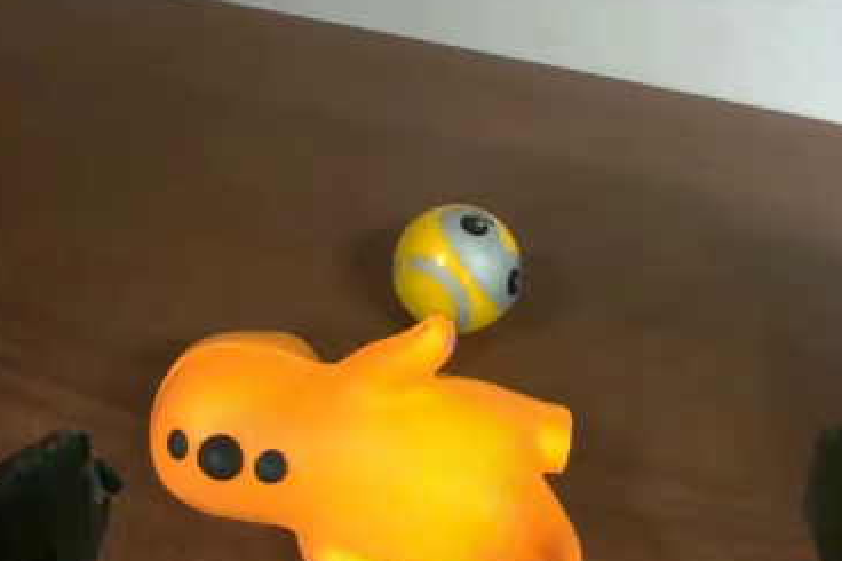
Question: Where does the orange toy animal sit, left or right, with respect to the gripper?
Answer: From what I can see, left.

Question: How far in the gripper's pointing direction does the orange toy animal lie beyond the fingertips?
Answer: The orange toy animal is 3.5 inches ahead.

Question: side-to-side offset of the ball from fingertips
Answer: Looks like 0.1 inches left.

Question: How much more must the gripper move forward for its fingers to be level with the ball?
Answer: 7.7 inches in the pointing direction.

